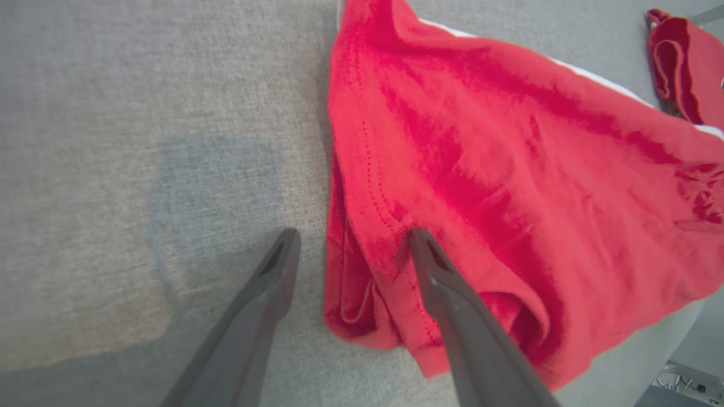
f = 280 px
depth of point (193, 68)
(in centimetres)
Approximately 10.9 centimetres.
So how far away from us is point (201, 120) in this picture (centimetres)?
Close to 10.8 centimetres.
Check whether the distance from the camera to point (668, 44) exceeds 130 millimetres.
Yes
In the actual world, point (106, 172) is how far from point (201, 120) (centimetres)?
~3.7 centimetres
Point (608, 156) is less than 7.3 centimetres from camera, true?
No
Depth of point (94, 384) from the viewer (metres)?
Around 0.090 metres.
